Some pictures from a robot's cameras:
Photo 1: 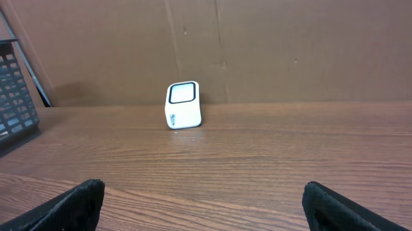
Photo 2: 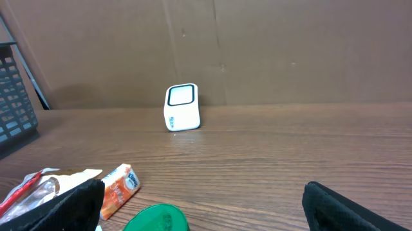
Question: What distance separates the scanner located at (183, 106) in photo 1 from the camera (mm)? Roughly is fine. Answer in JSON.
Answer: {"value_mm": 523}

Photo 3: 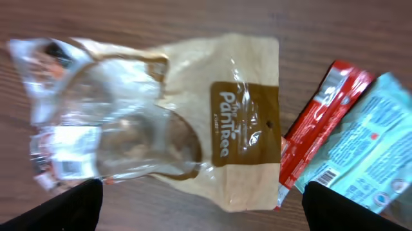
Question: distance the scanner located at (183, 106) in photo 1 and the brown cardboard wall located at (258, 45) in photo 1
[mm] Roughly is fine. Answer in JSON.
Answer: {"value_mm": 252}

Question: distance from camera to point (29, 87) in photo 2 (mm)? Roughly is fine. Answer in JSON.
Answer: {"value_mm": 895}

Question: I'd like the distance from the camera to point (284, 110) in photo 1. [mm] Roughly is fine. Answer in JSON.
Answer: {"value_mm": 554}

